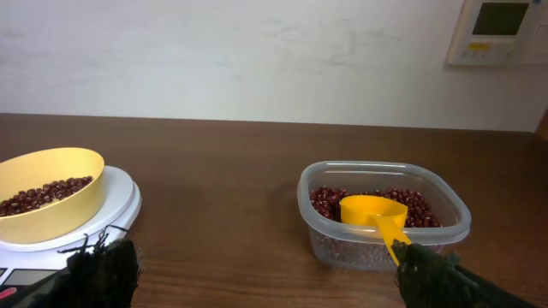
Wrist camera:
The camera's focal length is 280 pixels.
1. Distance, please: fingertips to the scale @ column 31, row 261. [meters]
roughly 0.293 m
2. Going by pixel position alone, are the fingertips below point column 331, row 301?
no
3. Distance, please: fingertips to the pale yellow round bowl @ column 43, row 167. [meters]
roughly 0.348 m
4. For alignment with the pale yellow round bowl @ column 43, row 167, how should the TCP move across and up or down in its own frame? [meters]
0.267 m to the left / 0.076 m down
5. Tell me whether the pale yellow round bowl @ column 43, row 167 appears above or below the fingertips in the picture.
above
